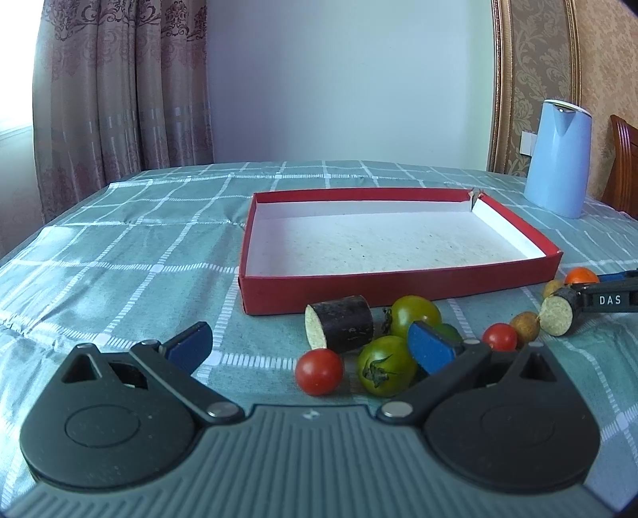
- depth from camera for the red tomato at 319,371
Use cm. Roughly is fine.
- Depth: 15 centimetres.
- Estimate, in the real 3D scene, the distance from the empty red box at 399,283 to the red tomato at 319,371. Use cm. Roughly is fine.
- Estimated: 10 centimetres.
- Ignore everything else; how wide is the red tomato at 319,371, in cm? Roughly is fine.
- 3 centimetres wide.
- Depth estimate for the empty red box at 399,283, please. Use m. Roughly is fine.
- Close to 0.21 metres.
